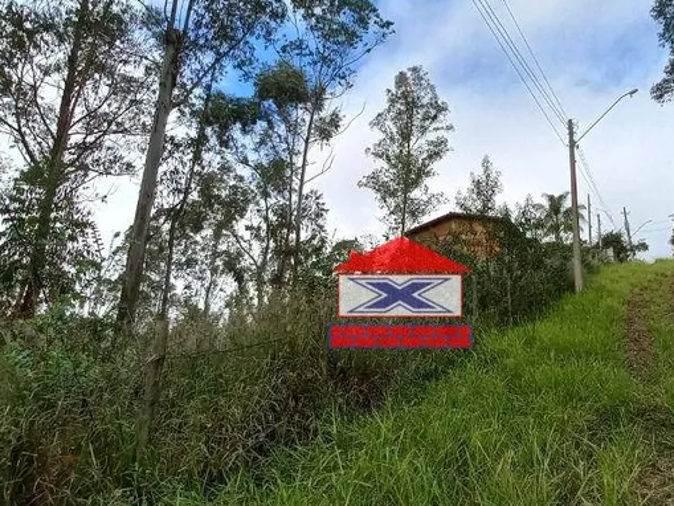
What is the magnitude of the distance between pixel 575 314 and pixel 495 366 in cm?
337

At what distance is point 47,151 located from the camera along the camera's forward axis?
11131mm

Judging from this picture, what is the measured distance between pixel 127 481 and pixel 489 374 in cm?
321

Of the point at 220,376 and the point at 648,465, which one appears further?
the point at 220,376

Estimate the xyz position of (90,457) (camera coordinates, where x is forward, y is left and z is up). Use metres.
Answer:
(2.31, 1.28, -1.09)

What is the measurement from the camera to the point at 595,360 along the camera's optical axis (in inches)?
160

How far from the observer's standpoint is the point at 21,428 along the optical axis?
2.13 meters

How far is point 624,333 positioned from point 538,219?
3872 mm

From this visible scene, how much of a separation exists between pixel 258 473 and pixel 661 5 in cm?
1393

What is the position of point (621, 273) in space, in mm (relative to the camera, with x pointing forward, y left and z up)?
(14563, -10599, -776)

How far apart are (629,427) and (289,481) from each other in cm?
241

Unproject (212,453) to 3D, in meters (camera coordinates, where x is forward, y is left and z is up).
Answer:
(2.76, 0.78, -1.31)

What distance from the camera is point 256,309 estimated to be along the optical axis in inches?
155

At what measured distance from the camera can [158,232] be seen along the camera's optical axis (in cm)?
1404

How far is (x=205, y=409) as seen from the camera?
9.68 ft

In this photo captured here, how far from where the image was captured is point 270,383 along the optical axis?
328 centimetres

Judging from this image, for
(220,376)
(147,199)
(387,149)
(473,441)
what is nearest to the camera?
(473,441)

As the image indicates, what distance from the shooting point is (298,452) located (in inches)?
114

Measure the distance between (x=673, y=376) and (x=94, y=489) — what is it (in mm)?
4592

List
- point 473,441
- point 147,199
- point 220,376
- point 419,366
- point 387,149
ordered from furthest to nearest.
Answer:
1. point 387,149
2. point 147,199
3. point 419,366
4. point 220,376
5. point 473,441

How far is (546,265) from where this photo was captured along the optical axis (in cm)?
883

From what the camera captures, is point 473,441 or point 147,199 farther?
point 147,199
